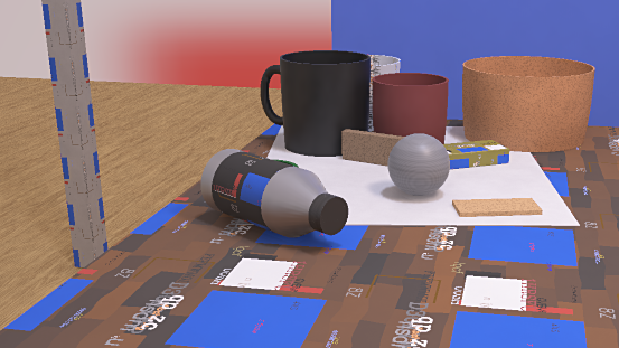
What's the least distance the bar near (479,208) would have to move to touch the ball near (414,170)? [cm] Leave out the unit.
2
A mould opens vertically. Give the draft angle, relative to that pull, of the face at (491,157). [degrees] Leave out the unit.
0
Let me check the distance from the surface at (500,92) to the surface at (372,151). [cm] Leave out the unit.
16
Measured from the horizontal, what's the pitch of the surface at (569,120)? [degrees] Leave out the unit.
86
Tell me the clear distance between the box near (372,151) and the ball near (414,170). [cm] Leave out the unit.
5
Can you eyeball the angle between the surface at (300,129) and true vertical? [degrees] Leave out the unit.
2
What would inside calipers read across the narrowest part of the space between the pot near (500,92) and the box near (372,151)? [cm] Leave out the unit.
12
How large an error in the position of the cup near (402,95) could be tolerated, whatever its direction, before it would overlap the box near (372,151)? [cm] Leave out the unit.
2
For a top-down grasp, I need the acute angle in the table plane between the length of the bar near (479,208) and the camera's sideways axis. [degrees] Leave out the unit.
1
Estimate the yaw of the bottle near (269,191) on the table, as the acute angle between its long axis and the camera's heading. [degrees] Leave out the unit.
42
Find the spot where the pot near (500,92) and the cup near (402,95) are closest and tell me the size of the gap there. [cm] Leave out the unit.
4
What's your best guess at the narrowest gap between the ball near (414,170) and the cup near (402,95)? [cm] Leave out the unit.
9
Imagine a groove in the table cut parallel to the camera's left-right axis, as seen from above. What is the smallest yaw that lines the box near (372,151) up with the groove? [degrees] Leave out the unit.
32
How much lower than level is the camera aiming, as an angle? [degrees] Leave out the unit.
17
